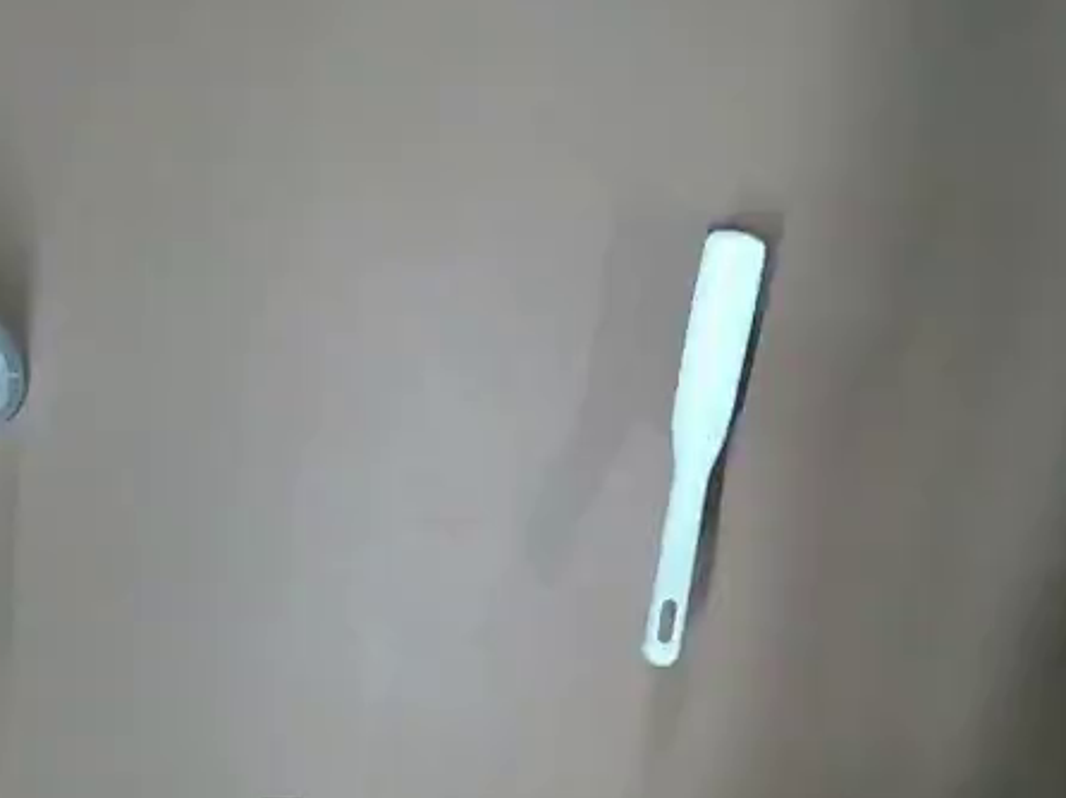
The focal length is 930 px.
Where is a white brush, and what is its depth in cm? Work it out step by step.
Location: (723, 309)
Endpoints: (661, 666), (737, 233)
Size in pixels = √((737 − 661)² + (666 − 233)²) = 440 px
Actual size ≈ 27.4 cm
Distance from the camera = focal length × actual size ÷ size in pixels = 930 × 27.4 ÷ 440 = 57.9 cm
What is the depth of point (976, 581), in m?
0.662
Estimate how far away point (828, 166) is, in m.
0.608
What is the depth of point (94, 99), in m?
0.607
